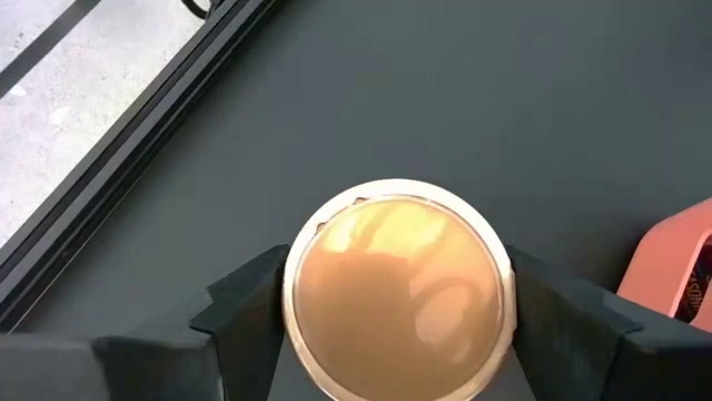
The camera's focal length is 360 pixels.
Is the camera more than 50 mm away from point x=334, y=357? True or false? True.
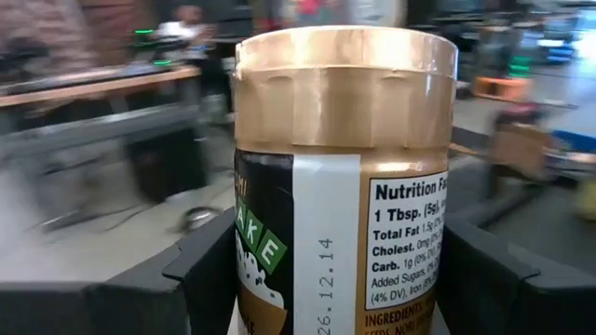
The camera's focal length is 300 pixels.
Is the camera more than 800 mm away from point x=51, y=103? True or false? True.
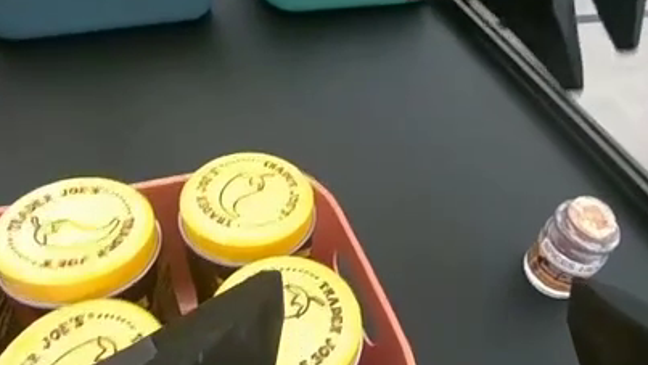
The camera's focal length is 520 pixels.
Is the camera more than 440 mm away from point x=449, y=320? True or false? False.
